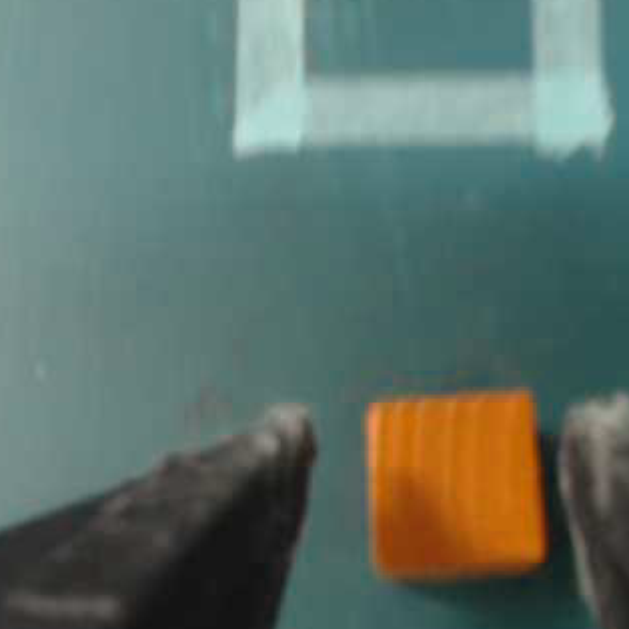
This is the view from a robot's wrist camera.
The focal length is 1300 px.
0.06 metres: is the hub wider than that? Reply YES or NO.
This photo doesn't show any hub.
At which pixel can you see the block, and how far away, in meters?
(455, 483), 0.18 metres
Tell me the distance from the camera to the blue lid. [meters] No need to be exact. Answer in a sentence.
This image doesn't seem to have a blue lid in it.
